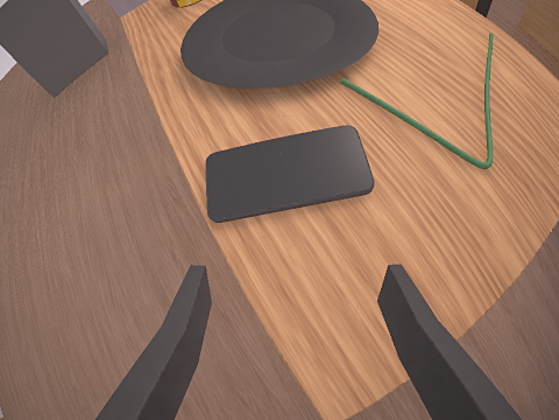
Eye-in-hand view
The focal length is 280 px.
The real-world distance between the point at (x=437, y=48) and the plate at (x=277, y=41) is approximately 20.8 cm.
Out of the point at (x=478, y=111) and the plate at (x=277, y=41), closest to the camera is the point at (x=478, y=111).
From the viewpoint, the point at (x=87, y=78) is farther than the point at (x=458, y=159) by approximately 135.4 cm.
